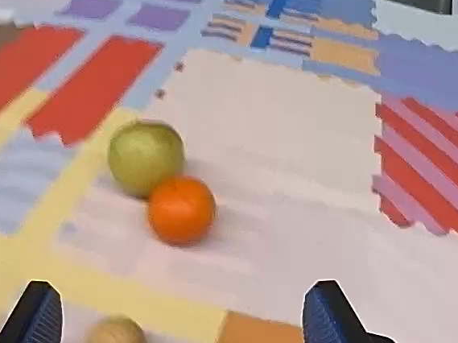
> To fix the centring error on the green apple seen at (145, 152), should the camera be rotated right or left?
[A] left
[B] right
A
> Facing the lens head-on, would the green apple be off to your left or right?
[A] left
[B] right
B
> After a quarter turn clockwise of the image, which of the green apple or the orange seen at (181, 204) lies closer to the right edge?
[A] the green apple
[B] the orange
A
